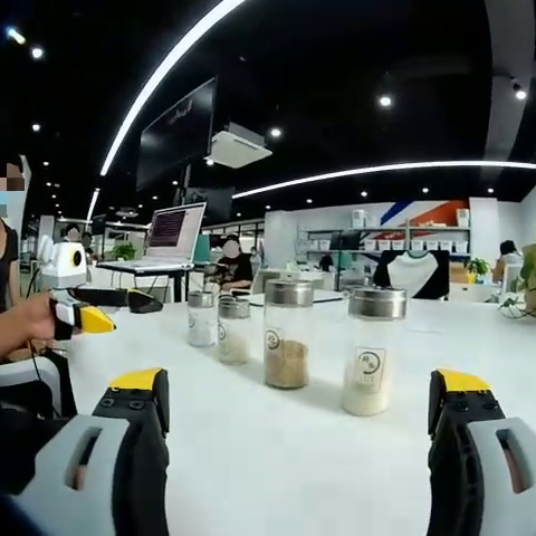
Prompt: Teleop here, how wide is the small jar at <232, 312> so I can set the jaws?
a. 8.2 cm
b. 4.2 cm
c. 2.1 cm
Response: b.

Prompt: Depth reading at the seasoning bottle at <376, 309>?
a. 18.2 cm
b. 39.0 cm
Response: a.

